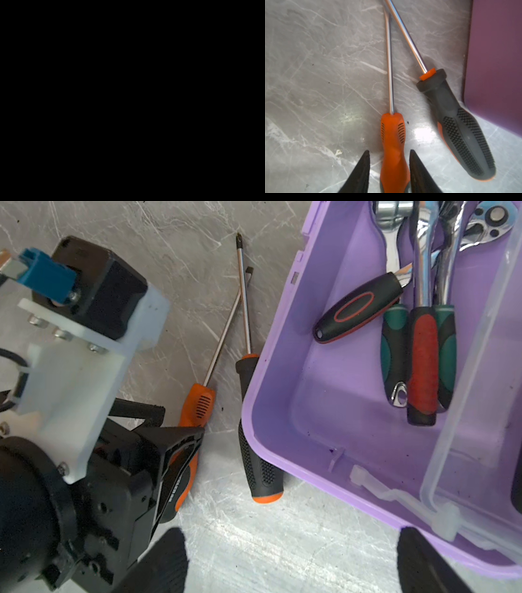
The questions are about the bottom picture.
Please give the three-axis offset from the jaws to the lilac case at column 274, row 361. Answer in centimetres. 0.7 centimetres to the left, then 0.3 centimetres up, then 10.7 centimetres forward
